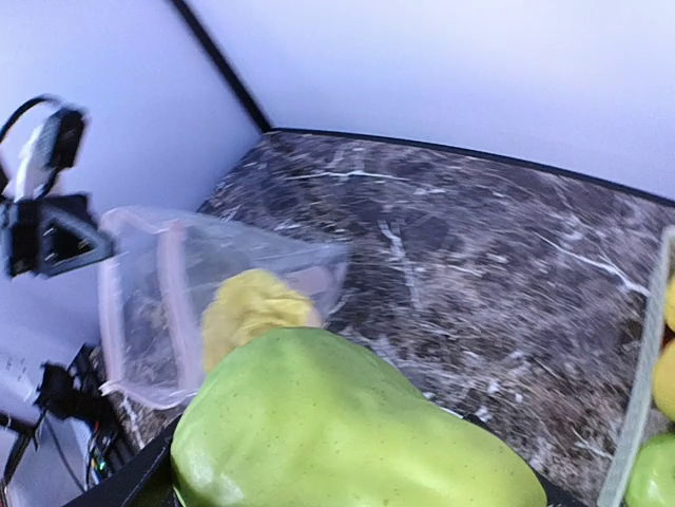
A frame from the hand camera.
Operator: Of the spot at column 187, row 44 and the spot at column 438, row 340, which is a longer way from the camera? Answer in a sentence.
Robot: The more distant is the spot at column 187, row 44.
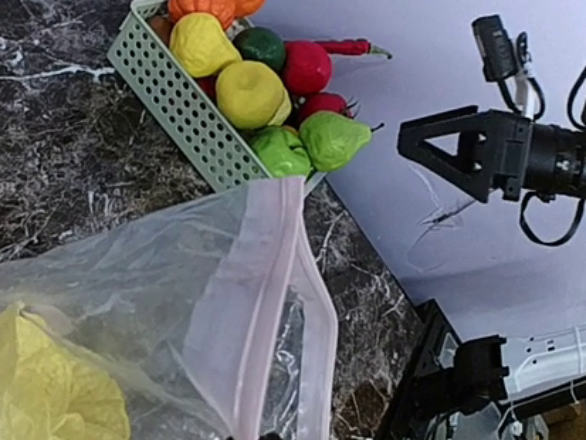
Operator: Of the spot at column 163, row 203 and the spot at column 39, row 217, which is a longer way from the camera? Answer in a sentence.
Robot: The more distant is the spot at column 163, row 203.
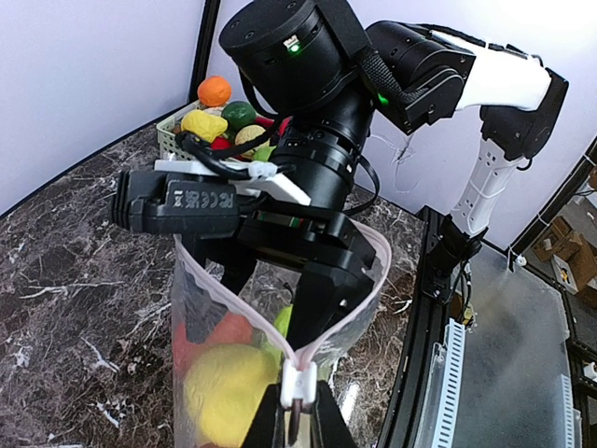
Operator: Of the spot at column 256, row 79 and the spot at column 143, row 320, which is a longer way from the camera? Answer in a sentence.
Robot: The more distant is the spot at column 143, row 320.
